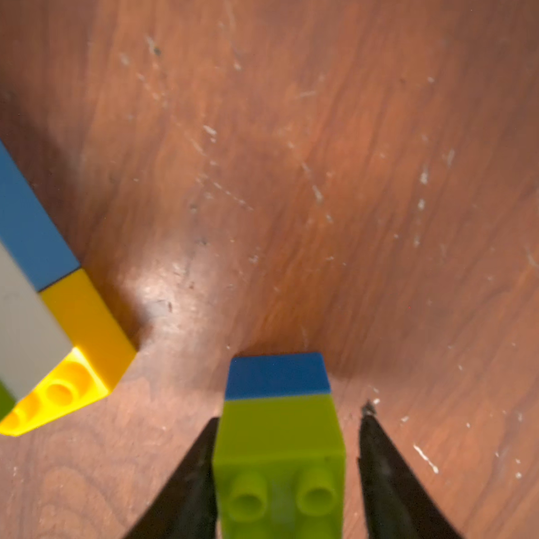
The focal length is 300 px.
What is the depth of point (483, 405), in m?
0.120
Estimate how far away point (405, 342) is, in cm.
10.8
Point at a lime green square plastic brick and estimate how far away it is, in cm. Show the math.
Position in the image: (280, 447)
Edge pixels: (213, 466), (344, 466)
Span in the image = 344 - 213 = 131 px
Real span ≈ 3.0 cm
Distance = focal length · real span / span in the image = 300 · 3.0 / 131 = 6.9 cm
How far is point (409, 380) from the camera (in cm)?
11.3
